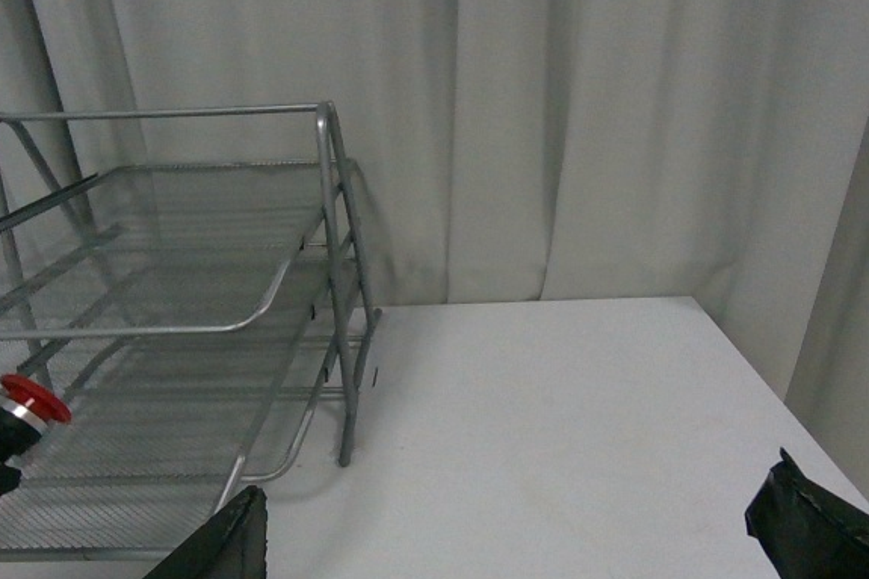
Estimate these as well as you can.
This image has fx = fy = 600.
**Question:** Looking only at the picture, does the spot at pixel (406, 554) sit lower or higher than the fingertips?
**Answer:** lower

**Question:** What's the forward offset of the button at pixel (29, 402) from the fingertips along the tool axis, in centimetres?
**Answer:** 21.0 centimetres

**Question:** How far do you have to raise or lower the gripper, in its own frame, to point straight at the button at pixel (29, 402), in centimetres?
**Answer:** 12.9 centimetres down

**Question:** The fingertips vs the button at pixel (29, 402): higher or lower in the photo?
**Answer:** lower

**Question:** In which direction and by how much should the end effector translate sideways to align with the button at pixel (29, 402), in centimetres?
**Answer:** 24.7 centimetres left

